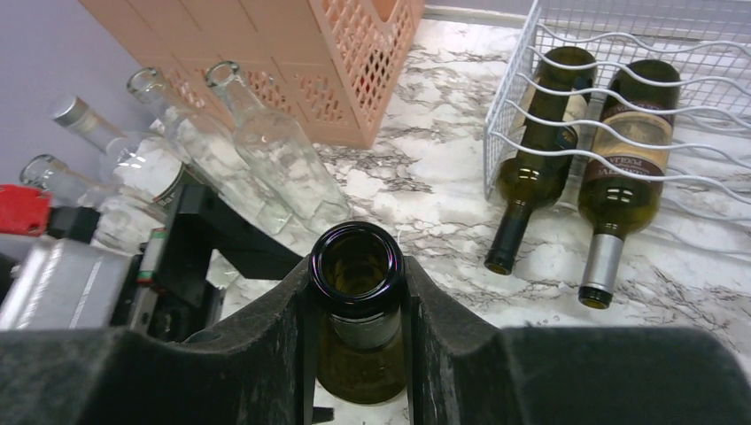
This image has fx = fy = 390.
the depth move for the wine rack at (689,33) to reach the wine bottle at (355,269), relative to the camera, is closer
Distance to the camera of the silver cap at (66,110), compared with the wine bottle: farther.
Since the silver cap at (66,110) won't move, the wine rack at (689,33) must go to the left in the image to meet it.
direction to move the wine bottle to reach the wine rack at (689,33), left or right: right
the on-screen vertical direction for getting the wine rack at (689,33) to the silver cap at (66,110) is down
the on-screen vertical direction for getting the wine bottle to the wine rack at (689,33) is up
